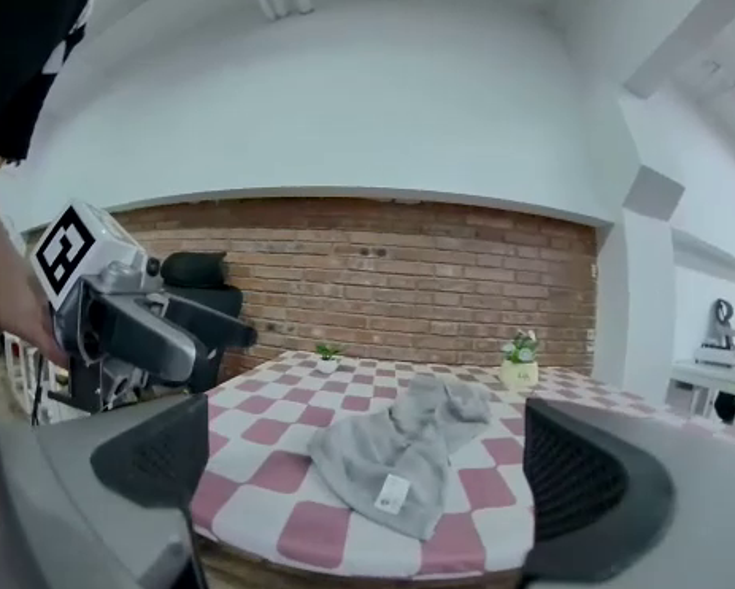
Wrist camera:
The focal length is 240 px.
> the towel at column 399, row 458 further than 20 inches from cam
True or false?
False.
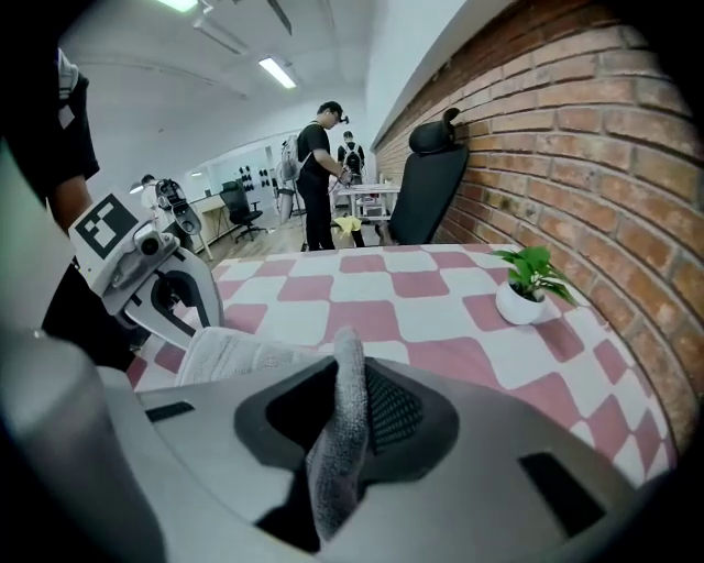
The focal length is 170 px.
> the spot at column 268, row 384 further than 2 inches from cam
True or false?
True.
